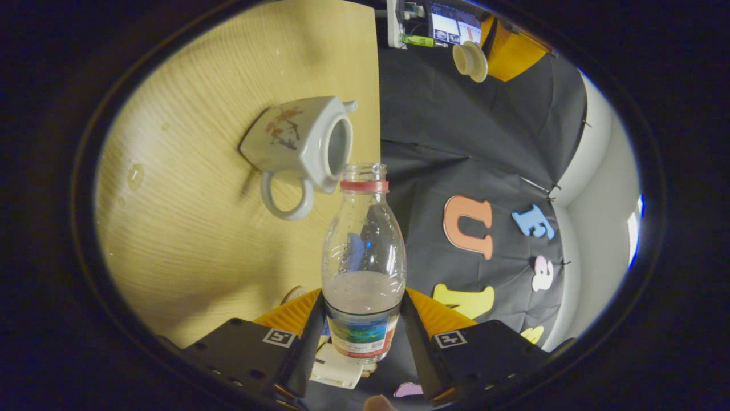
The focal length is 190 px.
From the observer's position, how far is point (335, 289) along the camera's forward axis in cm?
11.5

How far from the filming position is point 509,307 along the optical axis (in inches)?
21.89

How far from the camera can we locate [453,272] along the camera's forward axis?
0.665 m

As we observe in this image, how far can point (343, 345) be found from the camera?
12.3 centimetres

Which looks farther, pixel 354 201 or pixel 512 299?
pixel 512 299

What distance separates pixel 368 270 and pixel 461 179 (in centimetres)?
78.6

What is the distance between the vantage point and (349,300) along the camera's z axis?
0.113m

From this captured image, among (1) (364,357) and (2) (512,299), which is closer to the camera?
(1) (364,357)

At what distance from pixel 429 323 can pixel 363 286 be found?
0.049 metres

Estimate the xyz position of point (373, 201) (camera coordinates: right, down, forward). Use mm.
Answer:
(7, -16, 118)

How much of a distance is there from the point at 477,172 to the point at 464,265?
474 mm

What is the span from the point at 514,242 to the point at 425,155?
0.652 meters

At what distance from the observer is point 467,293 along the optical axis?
0.613m

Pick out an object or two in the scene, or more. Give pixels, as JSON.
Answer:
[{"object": "lid", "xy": [470, 60]}, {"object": "teapot", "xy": [299, 142]}, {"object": "water bottle", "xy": [363, 268]}]

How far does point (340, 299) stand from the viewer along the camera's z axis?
0.114m

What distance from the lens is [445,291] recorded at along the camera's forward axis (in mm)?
630

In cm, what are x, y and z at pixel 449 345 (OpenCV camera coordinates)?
(4.1, 6.5, 6.2)
